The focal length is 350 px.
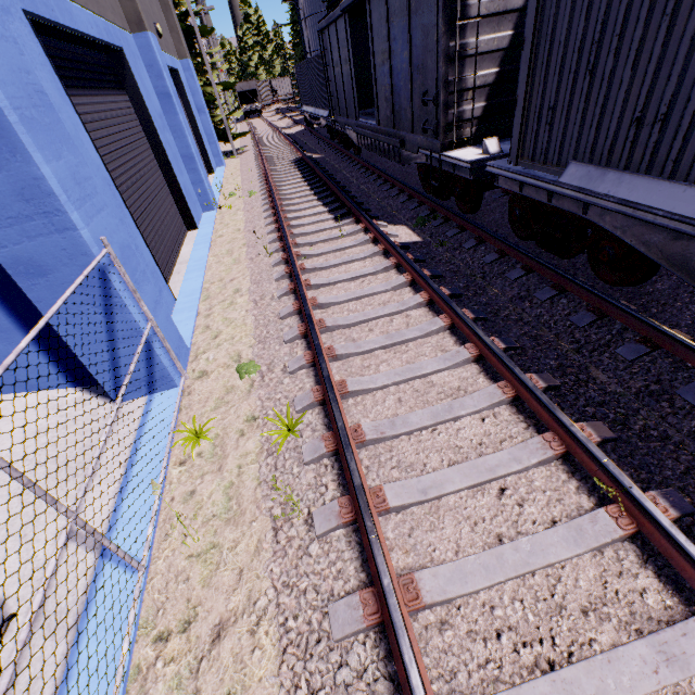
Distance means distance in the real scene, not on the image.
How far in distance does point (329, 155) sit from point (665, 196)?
1725 centimetres

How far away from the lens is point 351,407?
427 cm

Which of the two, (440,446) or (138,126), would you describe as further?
(138,126)

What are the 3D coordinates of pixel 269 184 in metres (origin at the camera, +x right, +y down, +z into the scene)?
(-2.97, -6.24, 13.27)

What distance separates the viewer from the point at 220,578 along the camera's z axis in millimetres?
3082

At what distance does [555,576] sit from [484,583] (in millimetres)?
554

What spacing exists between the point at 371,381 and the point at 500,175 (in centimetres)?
453

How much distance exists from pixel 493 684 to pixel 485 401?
238 centimetres

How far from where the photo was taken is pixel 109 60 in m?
8.55

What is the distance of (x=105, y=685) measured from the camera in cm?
258

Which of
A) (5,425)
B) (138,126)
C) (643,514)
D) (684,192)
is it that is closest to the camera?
(643,514)

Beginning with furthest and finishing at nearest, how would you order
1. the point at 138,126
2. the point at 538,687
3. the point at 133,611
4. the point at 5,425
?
the point at 138,126 > the point at 5,425 > the point at 133,611 > the point at 538,687

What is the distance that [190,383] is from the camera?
17.3 ft

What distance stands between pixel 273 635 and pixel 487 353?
3632 mm

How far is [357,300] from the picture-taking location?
627 centimetres

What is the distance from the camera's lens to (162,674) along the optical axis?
2619mm

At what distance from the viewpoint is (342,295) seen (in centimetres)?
630

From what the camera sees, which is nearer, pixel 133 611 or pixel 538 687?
pixel 538 687

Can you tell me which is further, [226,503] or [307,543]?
[226,503]

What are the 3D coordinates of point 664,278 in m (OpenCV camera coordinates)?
(4.86, -1.06, 5.34)

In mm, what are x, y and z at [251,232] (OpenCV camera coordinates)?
(-2863, -3413, 10352)

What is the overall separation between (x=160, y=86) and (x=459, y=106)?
9.30 m

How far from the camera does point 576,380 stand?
415 centimetres
